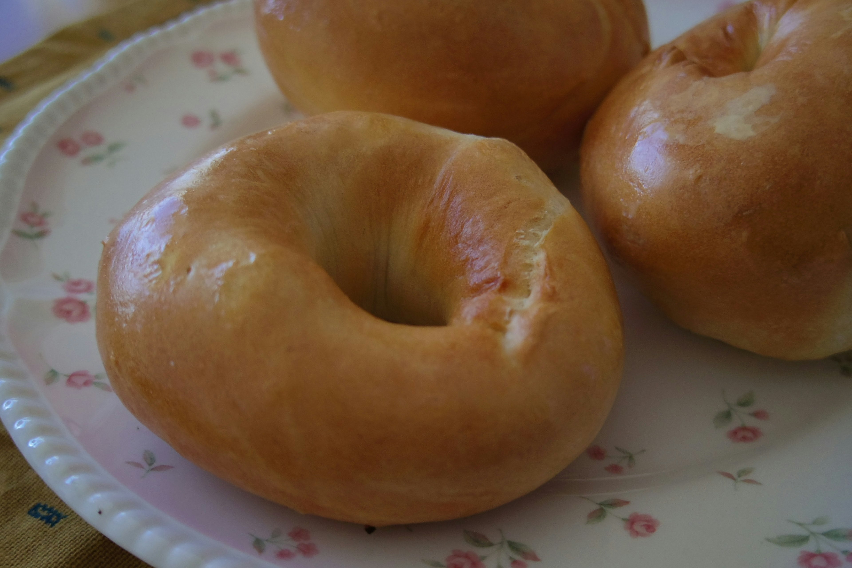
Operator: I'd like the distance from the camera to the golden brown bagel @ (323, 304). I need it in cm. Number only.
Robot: 20.0
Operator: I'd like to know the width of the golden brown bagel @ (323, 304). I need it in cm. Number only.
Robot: 10.0
